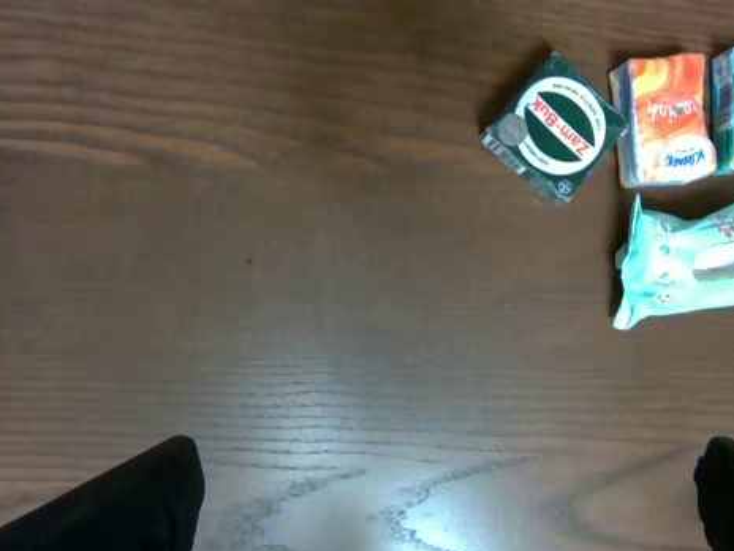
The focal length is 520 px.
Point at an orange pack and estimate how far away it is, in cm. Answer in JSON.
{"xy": [657, 86], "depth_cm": 29.9}
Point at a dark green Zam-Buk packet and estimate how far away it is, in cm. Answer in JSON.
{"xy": [559, 127], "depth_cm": 29.8}
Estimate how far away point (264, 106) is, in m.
0.295
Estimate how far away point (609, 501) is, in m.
0.343
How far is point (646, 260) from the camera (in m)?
0.302
